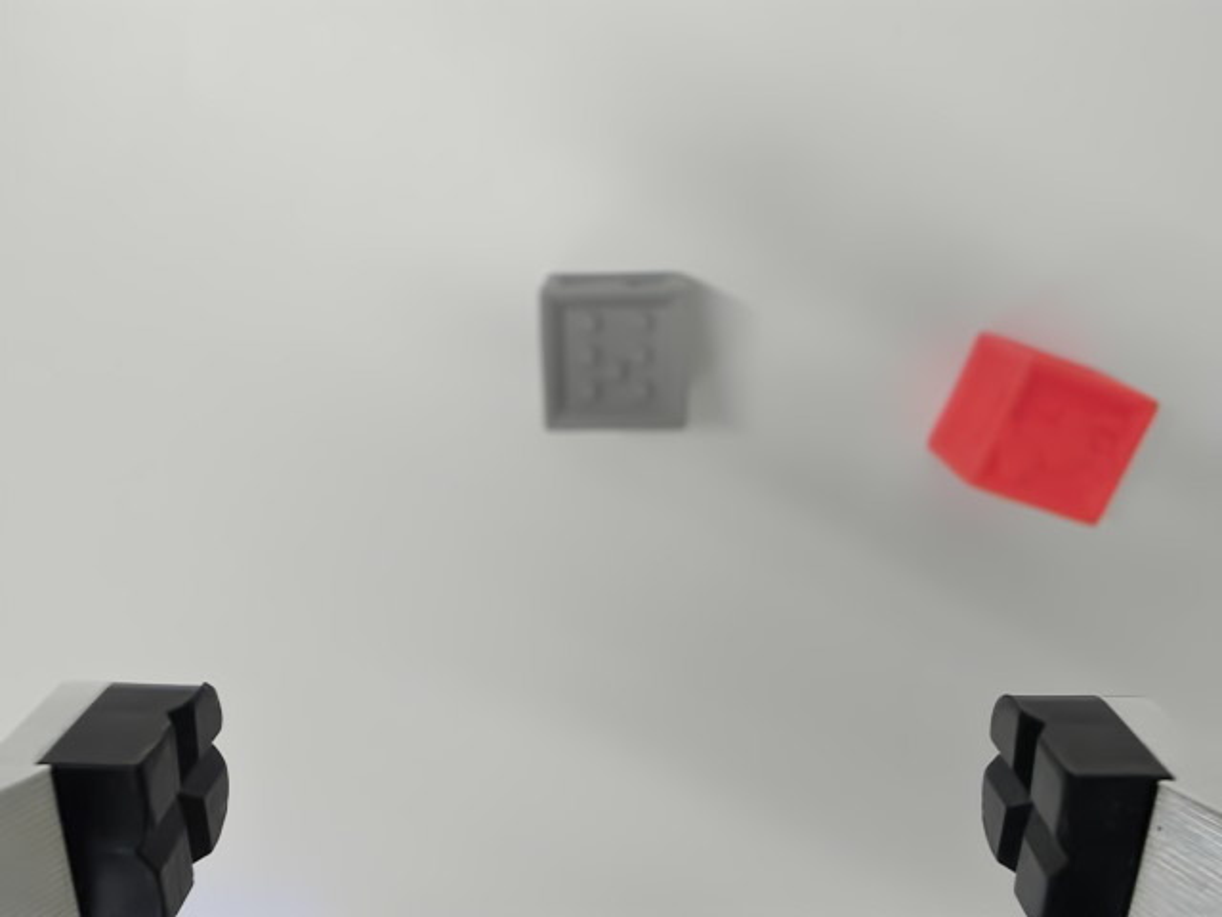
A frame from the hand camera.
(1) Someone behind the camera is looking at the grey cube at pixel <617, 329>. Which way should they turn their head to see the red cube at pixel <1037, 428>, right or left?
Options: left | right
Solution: right
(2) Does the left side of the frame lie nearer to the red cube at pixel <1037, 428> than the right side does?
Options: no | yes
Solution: no
